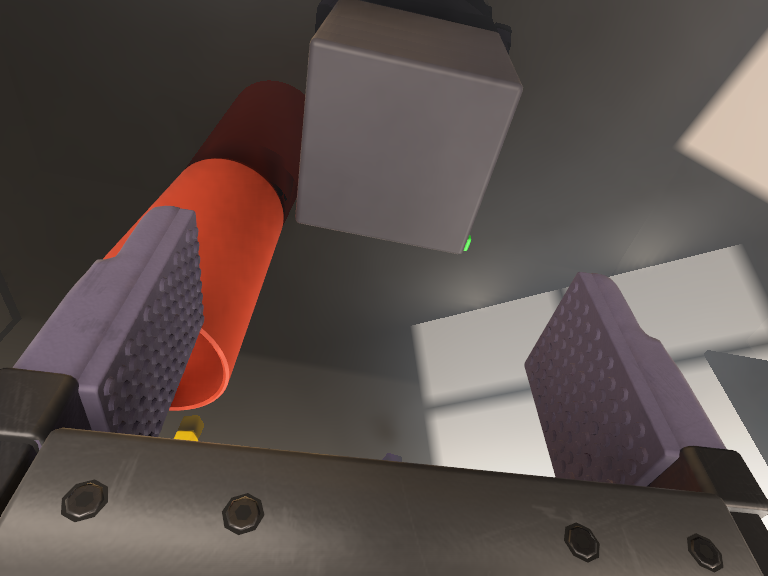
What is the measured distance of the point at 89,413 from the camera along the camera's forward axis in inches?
3.06

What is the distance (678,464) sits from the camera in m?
0.086

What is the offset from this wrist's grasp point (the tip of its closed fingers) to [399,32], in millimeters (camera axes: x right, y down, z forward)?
(5, -84, 24)

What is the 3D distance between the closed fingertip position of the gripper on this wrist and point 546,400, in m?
0.053

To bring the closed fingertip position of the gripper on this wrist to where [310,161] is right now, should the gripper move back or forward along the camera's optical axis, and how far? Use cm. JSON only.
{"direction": "forward", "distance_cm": 2.6}

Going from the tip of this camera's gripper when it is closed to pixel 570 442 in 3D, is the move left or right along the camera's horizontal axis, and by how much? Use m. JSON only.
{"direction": "right", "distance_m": 0.045}

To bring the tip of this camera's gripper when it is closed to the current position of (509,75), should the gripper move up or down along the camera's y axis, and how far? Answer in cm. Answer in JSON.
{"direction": "up", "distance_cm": 6.5}

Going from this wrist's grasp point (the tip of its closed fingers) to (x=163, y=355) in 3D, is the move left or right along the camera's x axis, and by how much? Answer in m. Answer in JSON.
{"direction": "left", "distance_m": 0.047}

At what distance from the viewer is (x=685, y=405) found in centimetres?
9.4

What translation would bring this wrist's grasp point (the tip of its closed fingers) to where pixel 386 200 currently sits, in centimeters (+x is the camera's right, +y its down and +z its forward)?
(0.1, -3.2, 3.3)

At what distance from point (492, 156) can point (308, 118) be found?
58mm

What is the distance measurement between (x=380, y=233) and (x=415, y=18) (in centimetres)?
7.8

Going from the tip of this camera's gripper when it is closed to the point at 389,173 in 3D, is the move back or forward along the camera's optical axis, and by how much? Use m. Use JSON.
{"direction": "forward", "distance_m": 0.026}

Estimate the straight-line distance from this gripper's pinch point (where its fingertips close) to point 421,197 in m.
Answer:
0.047

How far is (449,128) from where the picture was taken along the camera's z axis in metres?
0.147

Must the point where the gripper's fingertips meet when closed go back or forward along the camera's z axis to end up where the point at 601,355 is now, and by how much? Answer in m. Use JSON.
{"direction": "back", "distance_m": 0.022}

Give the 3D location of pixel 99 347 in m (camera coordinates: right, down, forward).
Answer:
(-0.047, 0.010, 0.080)

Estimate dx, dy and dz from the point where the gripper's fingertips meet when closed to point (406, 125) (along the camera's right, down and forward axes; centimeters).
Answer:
(0.7, -5.2, 1.6)

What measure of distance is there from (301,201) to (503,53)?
0.083 metres

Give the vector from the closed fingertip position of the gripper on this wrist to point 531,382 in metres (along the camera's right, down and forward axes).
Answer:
(0.044, 0.025, 0.011)
